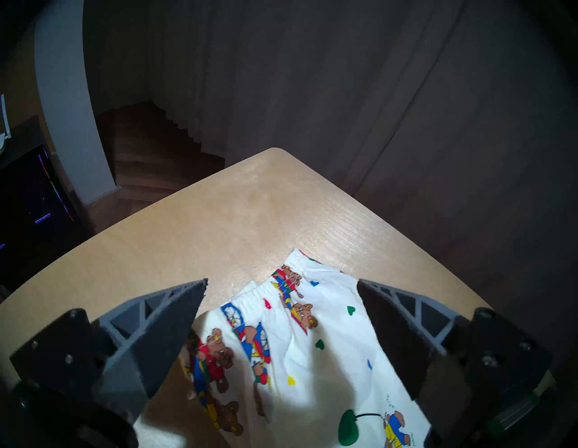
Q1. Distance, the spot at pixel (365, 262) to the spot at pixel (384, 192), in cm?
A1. 68.7 centimeters

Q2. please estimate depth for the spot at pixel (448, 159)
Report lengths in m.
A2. 0.652 meters

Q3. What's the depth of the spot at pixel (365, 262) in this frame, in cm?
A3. 26.8 centimeters

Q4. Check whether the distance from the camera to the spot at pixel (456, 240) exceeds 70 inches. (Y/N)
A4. N

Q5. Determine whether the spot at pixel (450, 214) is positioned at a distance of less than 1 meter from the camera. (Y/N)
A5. Y

